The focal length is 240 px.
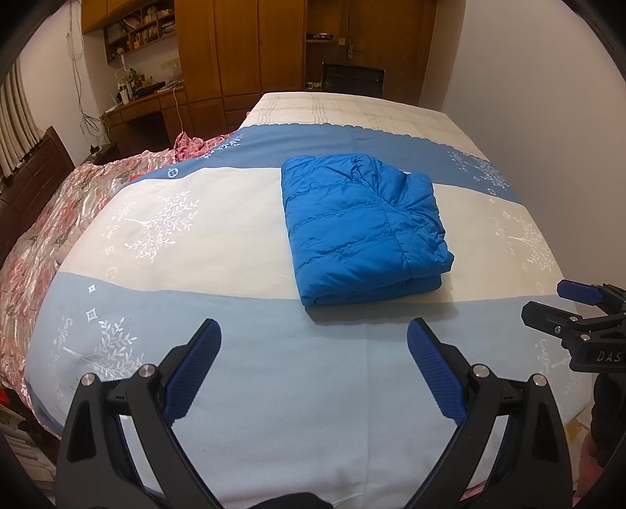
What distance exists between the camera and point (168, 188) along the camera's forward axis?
1.654 feet

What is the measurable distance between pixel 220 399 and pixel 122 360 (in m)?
0.181

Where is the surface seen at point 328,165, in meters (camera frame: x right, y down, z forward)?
(0.024, -0.176, 0.429)

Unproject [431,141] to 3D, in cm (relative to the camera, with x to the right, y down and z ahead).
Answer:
(41.7, -42.1, 72.0)

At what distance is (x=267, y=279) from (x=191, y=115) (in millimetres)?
2304

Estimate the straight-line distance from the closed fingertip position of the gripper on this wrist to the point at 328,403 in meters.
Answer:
0.197

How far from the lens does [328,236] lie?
34.5 centimetres

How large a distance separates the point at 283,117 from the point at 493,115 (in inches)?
58.53

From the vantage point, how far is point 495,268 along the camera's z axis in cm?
40.3

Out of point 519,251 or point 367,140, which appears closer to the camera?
point 519,251

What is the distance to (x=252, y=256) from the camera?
0.392 meters

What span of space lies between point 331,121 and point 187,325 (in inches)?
29.87

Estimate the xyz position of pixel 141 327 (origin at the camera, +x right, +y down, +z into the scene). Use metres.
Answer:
(-0.277, 0.109, 0.296)

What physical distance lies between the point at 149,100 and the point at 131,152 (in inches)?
23.88

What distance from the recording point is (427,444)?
0.729 ft

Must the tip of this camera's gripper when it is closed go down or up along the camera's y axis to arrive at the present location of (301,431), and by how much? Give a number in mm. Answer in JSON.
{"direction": "down", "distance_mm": 175}

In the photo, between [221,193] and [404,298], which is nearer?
[404,298]

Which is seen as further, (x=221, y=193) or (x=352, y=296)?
(x=221, y=193)

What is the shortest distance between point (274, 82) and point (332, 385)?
2224mm

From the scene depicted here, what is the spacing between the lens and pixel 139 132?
5.876 feet

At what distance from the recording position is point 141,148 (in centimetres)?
191.0

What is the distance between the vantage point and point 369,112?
0.835 meters

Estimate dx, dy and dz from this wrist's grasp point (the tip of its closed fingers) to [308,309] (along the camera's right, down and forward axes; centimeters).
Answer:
(-1.0, 3.7, 21.1)

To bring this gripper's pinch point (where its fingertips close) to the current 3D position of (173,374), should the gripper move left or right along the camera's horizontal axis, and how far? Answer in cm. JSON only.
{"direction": "left", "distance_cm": 5.0}

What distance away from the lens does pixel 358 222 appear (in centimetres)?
35.1

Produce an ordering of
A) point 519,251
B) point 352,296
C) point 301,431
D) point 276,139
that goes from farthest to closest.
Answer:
point 276,139 → point 519,251 → point 352,296 → point 301,431

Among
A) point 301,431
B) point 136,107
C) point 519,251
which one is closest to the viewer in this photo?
point 301,431
